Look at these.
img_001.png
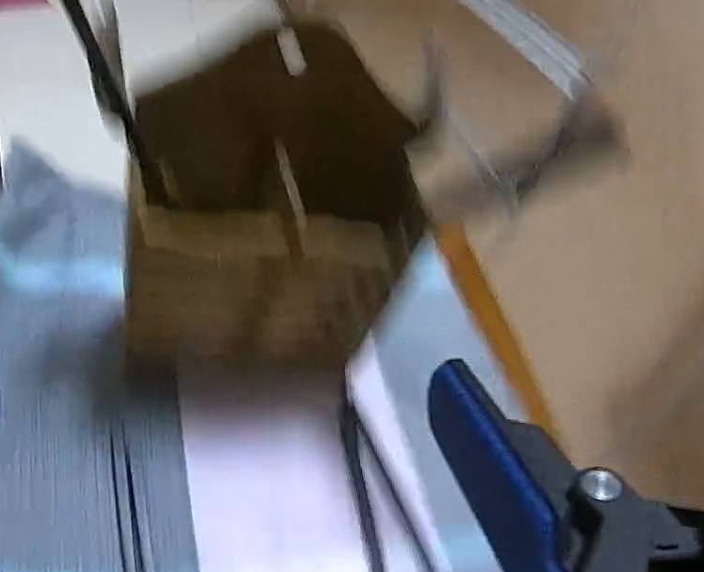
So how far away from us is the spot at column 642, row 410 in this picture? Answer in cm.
Around 66.7cm.
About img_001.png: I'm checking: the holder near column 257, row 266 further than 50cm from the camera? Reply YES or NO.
NO.
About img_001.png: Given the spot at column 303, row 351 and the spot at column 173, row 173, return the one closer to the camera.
The spot at column 173, row 173.
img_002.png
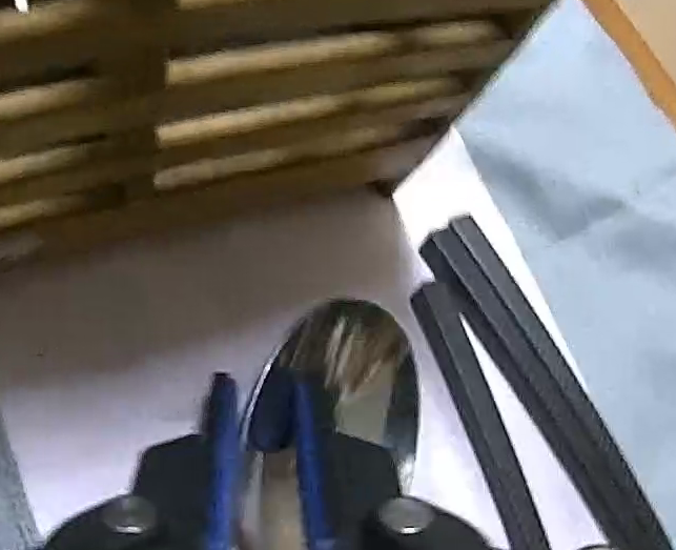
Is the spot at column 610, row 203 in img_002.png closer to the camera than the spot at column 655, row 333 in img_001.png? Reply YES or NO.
YES.
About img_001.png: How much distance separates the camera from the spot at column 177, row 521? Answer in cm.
Around 25.9cm.
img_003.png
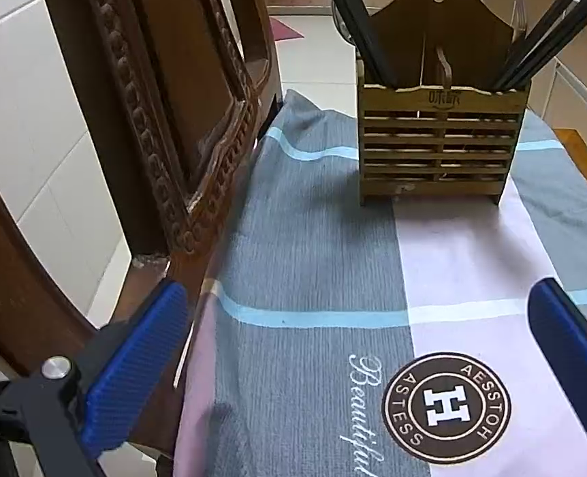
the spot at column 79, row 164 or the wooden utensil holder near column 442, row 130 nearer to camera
The wooden utensil holder near column 442, row 130.
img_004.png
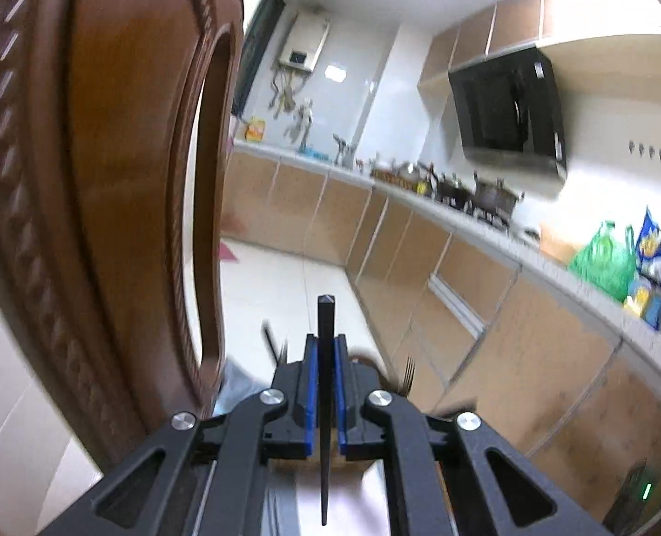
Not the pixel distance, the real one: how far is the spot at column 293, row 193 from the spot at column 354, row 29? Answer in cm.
Around 183.8cm.
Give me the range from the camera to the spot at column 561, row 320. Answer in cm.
Around 52.0cm.
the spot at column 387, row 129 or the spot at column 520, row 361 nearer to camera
The spot at column 520, row 361.
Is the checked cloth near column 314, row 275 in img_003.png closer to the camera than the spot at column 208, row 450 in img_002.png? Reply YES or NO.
NO.
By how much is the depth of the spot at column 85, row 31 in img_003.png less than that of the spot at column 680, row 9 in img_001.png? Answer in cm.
42.2cm.
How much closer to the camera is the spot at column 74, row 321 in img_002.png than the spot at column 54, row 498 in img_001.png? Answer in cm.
12.3cm.
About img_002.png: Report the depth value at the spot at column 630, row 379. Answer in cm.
Around 15.3cm.
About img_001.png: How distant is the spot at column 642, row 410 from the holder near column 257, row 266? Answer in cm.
Around 61.0cm.
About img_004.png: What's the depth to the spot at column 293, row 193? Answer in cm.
Around 208.7cm.
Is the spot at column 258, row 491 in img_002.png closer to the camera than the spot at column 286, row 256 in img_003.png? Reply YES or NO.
YES.
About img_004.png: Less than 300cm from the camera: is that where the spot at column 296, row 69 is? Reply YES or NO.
YES.
